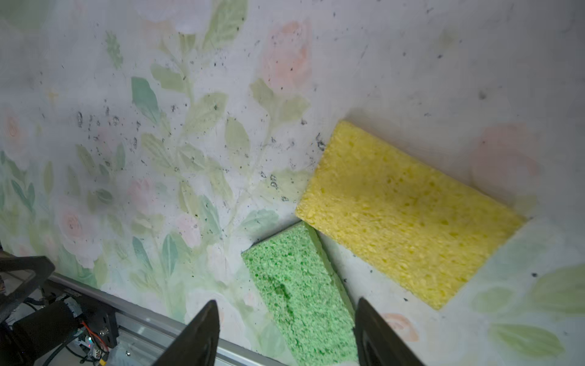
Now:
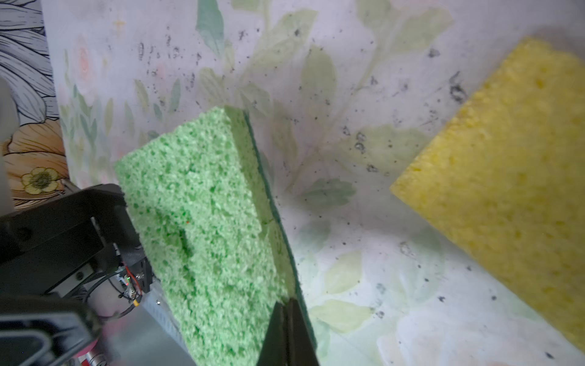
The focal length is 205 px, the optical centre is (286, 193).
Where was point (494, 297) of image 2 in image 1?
[371, 271]
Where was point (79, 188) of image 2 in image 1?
[16, 255]
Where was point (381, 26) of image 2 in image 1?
[270, 105]
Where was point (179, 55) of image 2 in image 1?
[120, 123]
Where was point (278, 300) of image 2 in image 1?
moved
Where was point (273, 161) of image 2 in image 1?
[215, 202]
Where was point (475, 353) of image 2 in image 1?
hidden
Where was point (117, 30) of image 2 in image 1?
[51, 101]
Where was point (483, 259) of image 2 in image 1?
[353, 248]
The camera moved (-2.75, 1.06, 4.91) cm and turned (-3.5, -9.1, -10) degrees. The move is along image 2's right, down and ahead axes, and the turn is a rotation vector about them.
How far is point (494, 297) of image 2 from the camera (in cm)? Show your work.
In image 1: (371, 271)
Lens distortion: small, but non-square pixels can throw off triangulation
Estimated depth ≈ 10.9 cm
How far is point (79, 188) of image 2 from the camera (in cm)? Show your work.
In image 1: (16, 255)
Lens distortion: small
With the camera's turn undone = (16, 255) rotated by (3.5, 9.1, 10) degrees = (88, 196)
Parallax in x = 88 - 79 = 9 px, too small to triangulate
Estimated depth ≈ 45.4 cm
